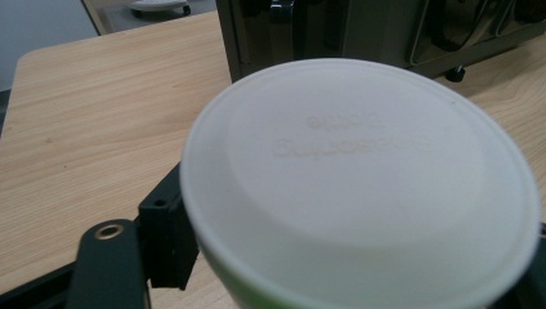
[request] From where the camera stands, is the point at (77,46) or the point at (399,276) closer?
[reply] The point at (399,276) is in front.
[request] Find the distance between the white lid located at (359,174) and the point at (90,180). Give it in mm.
[reply] 300 millimeters or so.
[request] how far away is the white lid located at (359,174) from the camera in this shot
Give it in mm.
[reply] Close to 74 millimeters.
[request] Does the point at (305,139) lie beyond 100 millimeters of the camera?
[reply] No
[request] how far away is the point at (90,180) from the camera in this shot
Give it in mm.
[reply] Its depth is about 286 millimeters.
[request] The point at (307,135) is less than 30 millimeters from camera, true?
[reply] No
[request] Estimate depth: the point at (152,242). Give it in mm.
[reply] I'd say 79 millimeters.
